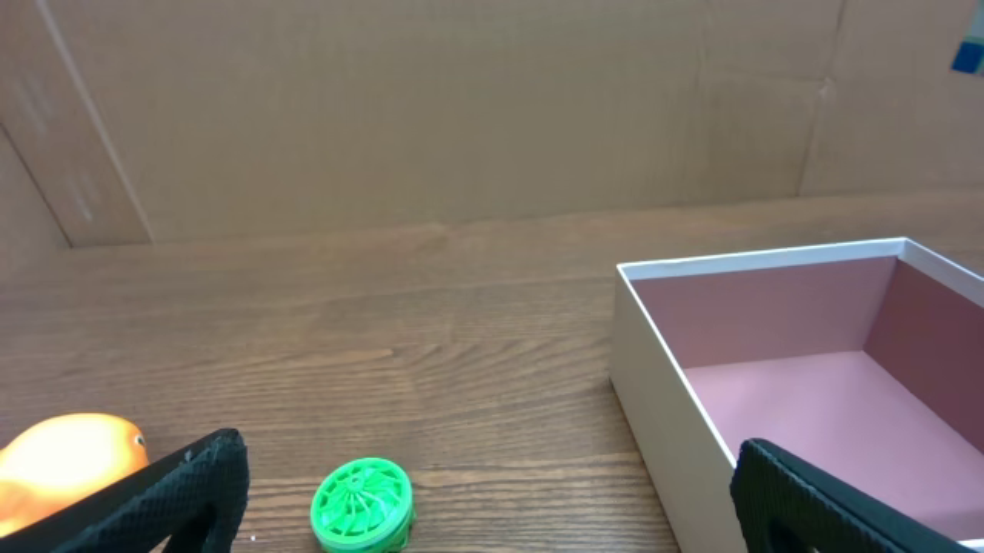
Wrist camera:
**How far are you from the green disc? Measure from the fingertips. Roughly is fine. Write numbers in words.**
Eighteen centimetres

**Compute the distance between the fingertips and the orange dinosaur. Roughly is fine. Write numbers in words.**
Twenty-eight centimetres

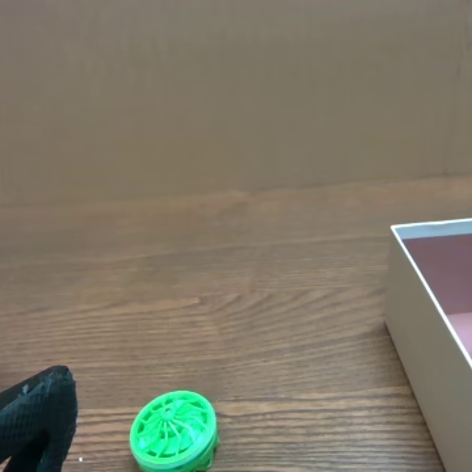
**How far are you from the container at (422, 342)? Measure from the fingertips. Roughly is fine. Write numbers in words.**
Nineteen centimetres

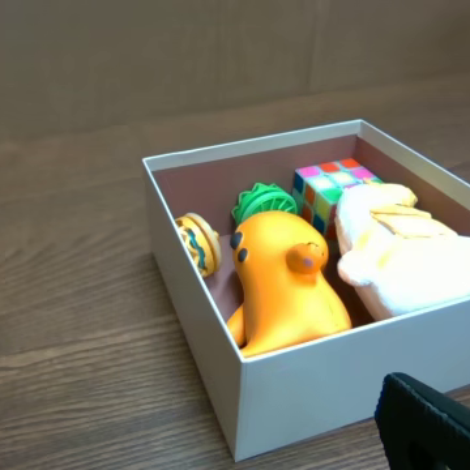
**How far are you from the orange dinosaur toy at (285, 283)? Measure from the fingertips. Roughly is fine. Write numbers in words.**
Seventeen centimetres

